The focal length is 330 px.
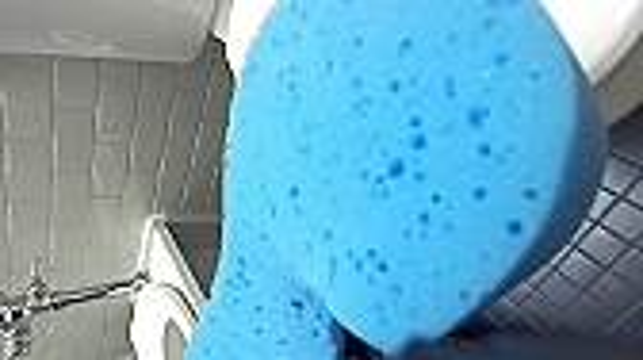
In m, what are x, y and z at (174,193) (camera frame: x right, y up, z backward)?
(-0.399, -0.030, -0.965)

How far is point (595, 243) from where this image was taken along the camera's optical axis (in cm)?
53.4

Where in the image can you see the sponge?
(411, 174)

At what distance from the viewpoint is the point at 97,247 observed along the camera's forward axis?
91.8 centimetres

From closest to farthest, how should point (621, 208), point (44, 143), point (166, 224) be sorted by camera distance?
point (621, 208) < point (44, 143) < point (166, 224)

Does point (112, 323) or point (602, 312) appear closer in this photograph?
point (602, 312)

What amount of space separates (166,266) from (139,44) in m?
0.564

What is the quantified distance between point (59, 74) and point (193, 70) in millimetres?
265

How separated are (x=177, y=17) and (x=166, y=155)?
41.9 cm

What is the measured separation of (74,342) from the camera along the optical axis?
105.1 cm

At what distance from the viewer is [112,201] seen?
0.870 m

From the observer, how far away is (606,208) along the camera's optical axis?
0.521 meters

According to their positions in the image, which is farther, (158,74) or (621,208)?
(158,74)

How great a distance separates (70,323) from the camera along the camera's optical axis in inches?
39.36

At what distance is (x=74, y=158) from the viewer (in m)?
0.758

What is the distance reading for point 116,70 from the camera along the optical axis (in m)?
0.707

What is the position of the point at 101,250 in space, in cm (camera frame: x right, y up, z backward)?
(-59.1, -19.0, -93.3)

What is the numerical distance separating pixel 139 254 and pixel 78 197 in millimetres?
277
